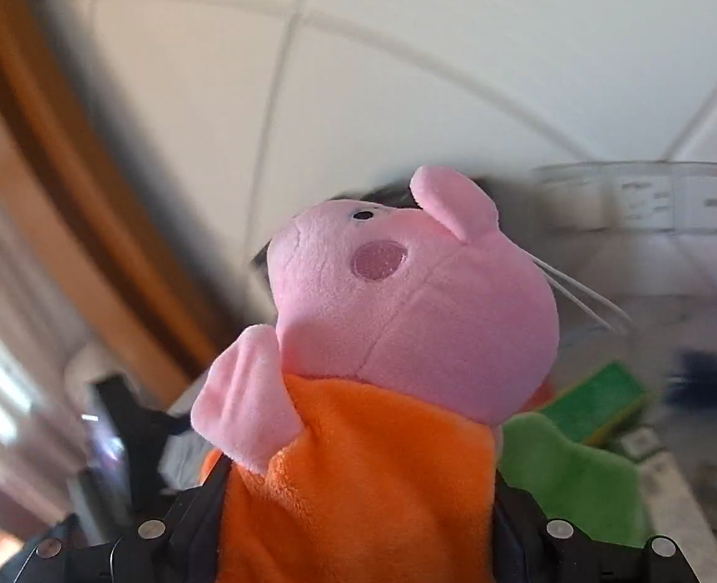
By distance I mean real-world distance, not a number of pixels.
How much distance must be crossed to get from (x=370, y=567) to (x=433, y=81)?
16.25 inches

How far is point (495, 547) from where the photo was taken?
72 mm

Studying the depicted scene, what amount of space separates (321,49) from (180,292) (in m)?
0.487

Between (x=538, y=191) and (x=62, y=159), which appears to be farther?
(x=62, y=159)

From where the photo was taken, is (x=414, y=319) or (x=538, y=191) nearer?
(x=414, y=319)

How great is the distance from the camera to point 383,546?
72 mm

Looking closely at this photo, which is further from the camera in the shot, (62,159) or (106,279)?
(106,279)

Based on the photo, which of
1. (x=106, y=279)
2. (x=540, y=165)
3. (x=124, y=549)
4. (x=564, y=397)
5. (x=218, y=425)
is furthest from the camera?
(x=106, y=279)

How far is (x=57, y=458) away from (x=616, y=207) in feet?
5.593

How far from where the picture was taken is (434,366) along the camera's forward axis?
0.321 ft

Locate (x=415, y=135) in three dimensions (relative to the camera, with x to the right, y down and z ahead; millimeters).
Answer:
(64, -179, 408)

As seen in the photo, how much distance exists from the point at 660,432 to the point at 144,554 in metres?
0.375

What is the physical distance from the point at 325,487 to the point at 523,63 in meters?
0.391

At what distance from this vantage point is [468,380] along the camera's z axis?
9.7 cm

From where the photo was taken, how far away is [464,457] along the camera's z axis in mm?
86

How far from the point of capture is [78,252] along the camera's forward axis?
0.603 meters

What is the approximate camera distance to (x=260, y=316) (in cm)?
77.9

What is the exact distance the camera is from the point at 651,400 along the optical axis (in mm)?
275

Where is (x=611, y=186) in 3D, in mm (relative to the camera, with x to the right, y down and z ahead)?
(261, -121, 328)

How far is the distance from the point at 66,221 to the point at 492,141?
0.716 meters

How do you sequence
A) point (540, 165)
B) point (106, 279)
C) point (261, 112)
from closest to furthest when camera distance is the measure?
point (540, 165) < point (261, 112) < point (106, 279)

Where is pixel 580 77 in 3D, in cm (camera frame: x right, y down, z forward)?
(21.0, -21.7, 28.2)

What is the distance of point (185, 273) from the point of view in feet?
2.200
